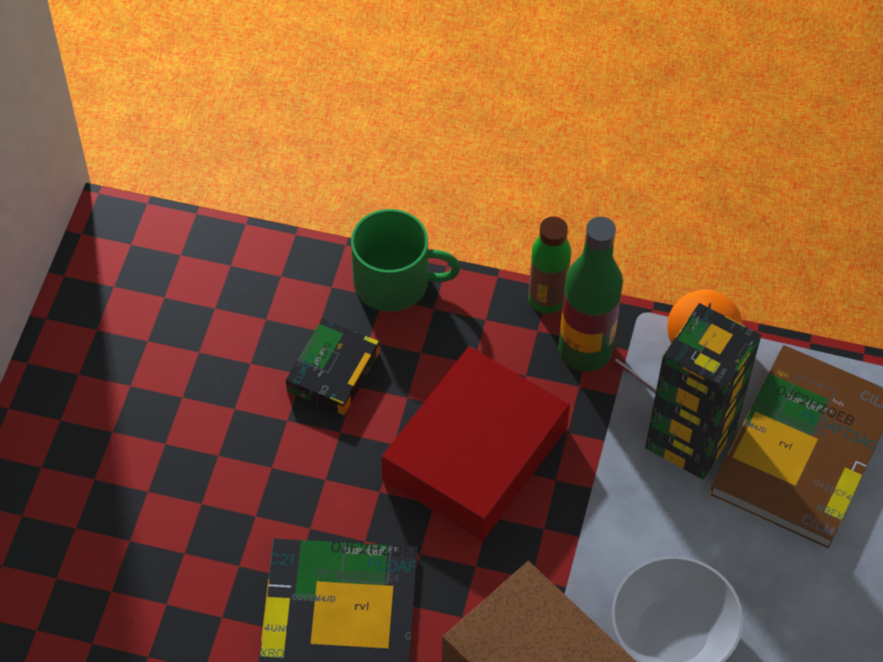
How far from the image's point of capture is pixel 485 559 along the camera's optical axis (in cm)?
208.3

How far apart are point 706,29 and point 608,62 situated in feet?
0.598

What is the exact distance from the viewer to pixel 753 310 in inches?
120.70

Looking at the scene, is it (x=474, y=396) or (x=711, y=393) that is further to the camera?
(x=474, y=396)

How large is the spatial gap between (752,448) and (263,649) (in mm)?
558

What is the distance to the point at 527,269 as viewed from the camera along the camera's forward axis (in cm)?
310.3

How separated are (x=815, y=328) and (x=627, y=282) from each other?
0.965 feet

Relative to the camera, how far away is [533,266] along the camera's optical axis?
2.187 meters

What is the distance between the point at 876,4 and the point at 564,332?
1.475 metres

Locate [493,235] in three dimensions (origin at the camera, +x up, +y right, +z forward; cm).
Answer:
(15.0, 8.1, 313.7)

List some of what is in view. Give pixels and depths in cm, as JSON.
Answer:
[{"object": "bowl", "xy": [677, 612], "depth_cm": 204.8}, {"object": "mug", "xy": [394, 260], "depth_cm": 227.6}]

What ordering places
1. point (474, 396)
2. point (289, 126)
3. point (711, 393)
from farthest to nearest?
point (289, 126)
point (474, 396)
point (711, 393)

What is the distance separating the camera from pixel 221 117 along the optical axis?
3.256 m

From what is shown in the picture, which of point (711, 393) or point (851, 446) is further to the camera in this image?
point (851, 446)

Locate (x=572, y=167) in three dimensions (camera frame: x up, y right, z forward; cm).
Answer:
(26.2, 20.9, 320.8)

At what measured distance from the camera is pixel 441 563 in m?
2.080

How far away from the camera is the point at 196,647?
2.028 metres

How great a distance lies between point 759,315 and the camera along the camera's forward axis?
3.061 meters
